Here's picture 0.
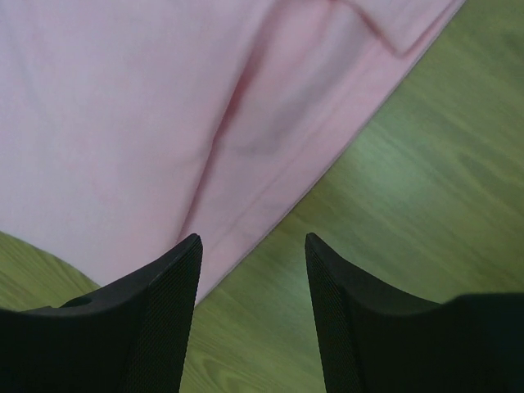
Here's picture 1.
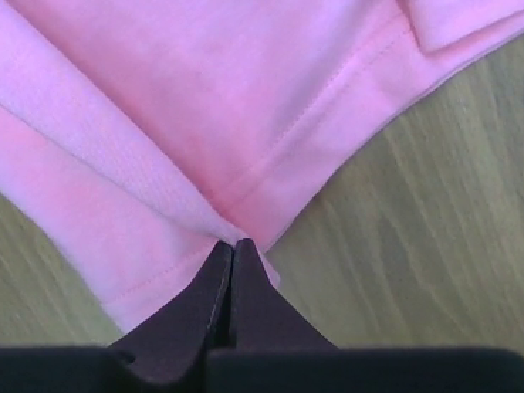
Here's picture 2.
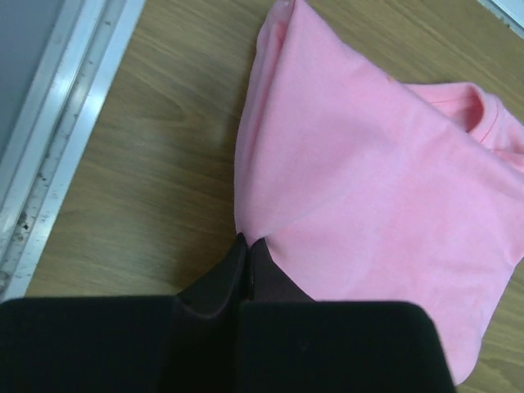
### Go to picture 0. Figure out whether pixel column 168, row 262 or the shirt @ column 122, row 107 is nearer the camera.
pixel column 168, row 262

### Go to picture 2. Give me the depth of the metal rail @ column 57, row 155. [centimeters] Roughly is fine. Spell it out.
seventeen centimetres

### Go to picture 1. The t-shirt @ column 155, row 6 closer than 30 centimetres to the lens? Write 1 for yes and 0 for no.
1

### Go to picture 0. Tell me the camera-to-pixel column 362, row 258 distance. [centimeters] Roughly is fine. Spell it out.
twenty centimetres

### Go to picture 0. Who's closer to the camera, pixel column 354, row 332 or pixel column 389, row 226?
pixel column 354, row 332

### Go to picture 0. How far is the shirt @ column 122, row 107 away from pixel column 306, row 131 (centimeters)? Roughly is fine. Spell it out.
eleven centimetres

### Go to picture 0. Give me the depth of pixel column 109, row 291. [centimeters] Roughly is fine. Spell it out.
eight centimetres

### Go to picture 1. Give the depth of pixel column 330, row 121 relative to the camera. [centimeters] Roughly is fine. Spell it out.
seventeen centimetres

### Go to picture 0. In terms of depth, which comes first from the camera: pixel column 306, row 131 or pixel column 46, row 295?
pixel column 306, row 131

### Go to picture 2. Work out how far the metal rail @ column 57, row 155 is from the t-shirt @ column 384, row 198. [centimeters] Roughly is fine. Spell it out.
nineteen centimetres

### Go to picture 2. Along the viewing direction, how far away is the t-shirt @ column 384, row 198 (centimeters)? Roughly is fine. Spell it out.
twenty centimetres

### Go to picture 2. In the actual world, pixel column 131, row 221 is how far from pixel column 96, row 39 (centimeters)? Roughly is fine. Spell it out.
ten centimetres

